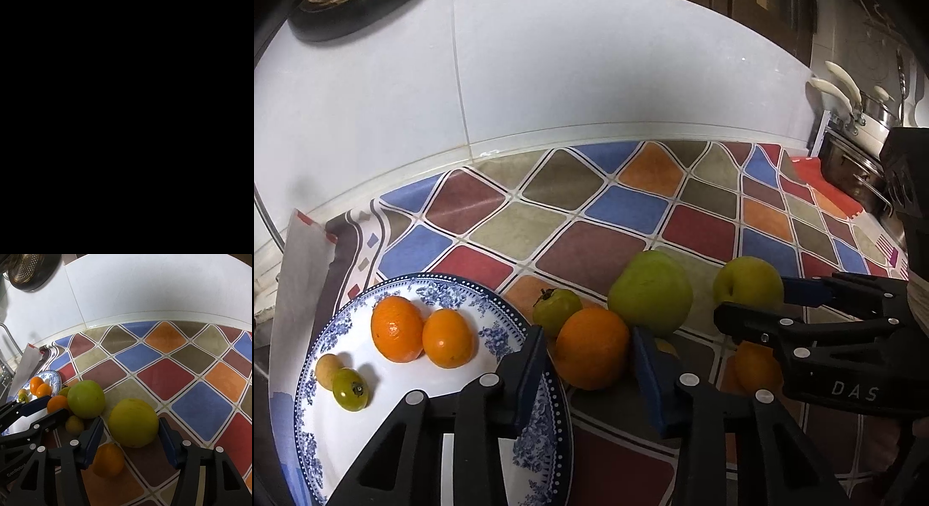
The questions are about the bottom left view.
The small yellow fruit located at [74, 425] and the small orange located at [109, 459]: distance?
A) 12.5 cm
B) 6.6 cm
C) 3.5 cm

B

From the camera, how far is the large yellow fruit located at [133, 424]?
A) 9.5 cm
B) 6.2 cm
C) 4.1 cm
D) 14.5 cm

A

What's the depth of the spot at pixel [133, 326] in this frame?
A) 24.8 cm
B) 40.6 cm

A

